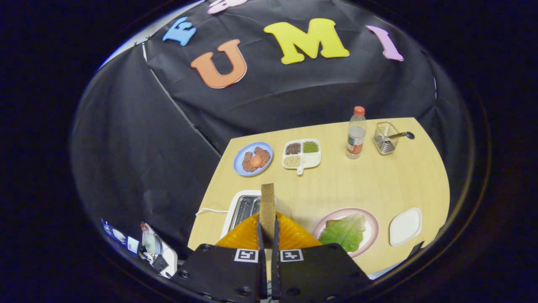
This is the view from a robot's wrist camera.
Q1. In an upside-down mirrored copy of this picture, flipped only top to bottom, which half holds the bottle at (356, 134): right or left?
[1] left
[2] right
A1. 2

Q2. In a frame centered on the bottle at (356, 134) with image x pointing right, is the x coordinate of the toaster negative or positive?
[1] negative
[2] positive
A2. 1

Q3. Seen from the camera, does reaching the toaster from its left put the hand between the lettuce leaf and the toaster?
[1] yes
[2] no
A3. 2

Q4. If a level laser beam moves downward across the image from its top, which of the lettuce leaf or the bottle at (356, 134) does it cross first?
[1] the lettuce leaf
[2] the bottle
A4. 2

